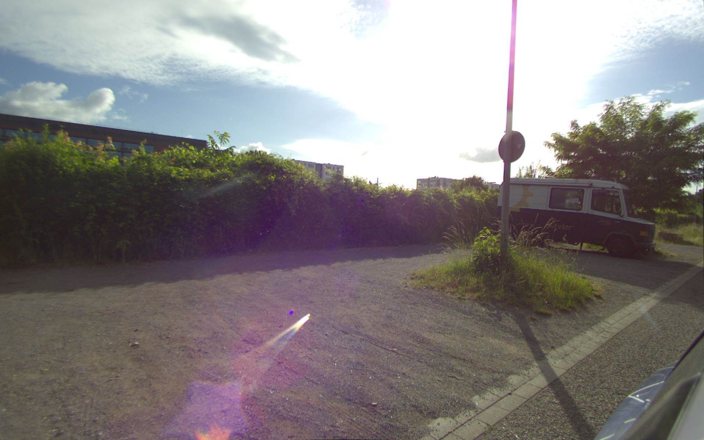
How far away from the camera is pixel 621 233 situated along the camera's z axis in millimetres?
12935

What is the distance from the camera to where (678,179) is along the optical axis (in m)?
13.9

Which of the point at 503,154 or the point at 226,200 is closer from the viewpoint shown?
the point at 503,154

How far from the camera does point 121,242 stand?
24.4 feet

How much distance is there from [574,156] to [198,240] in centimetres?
1496

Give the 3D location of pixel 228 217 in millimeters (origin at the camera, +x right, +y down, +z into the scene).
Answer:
(-2922, 52, 8933)

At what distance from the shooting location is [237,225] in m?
9.12

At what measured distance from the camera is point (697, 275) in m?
9.52

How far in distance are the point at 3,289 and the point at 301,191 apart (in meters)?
6.47

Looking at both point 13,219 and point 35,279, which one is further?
point 13,219

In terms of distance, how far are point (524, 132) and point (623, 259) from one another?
745cm

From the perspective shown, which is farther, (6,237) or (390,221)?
(390,221)

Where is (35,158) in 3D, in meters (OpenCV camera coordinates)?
(-5.69, -1.01, 6.65)

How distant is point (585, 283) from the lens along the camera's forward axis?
22.9 feet

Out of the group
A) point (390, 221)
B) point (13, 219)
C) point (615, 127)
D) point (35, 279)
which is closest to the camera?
point (35, 279)

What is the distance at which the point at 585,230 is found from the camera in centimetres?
1321

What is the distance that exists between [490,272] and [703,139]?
12493 mm

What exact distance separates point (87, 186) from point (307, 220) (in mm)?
5156

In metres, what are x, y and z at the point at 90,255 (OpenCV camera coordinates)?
(-4.95, 0.73, 7.02)

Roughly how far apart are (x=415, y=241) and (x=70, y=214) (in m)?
9.87

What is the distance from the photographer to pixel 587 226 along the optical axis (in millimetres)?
13118

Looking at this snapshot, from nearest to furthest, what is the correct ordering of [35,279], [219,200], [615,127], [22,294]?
[22,294] → [35,279] → [219,200] → [615,127]

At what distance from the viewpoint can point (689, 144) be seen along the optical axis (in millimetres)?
13435
